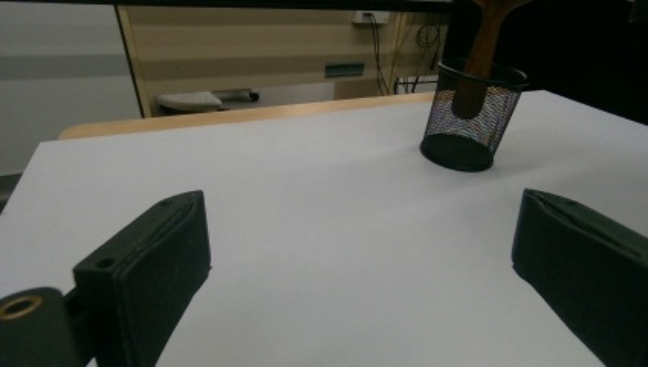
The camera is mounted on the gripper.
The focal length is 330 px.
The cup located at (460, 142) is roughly 7.6cm across.
